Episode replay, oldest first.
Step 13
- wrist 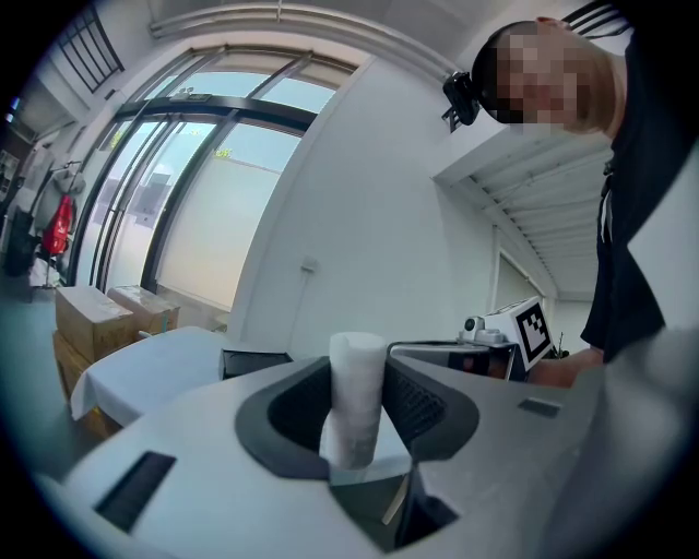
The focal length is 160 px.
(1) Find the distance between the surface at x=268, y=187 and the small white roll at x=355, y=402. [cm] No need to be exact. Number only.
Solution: 159
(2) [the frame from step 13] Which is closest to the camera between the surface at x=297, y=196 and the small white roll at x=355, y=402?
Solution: small white roll at x=355, y=402
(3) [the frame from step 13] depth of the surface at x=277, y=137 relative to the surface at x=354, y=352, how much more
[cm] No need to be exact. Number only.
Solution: 117
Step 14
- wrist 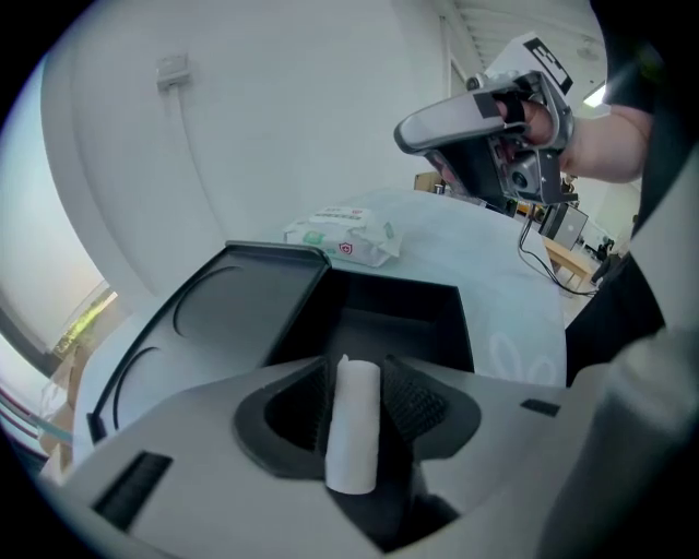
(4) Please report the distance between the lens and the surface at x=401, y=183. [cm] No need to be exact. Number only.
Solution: 99
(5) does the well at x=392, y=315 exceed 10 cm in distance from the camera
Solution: Yes
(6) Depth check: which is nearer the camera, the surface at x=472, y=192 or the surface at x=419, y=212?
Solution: surface at x=472, y=192
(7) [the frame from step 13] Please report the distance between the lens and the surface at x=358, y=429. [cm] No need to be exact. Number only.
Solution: 8
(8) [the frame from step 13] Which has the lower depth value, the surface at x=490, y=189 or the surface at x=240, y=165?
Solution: surface at x=240, y=165
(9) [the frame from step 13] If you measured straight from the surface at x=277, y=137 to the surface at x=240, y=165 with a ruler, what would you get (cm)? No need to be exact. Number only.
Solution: 47
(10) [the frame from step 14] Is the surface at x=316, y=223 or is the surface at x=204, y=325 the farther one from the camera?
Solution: surface at x=316, y=223
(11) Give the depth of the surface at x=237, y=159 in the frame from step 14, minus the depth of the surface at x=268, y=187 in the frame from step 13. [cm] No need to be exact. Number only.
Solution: -85
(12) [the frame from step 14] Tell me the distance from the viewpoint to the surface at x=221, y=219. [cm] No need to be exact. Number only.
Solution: 41
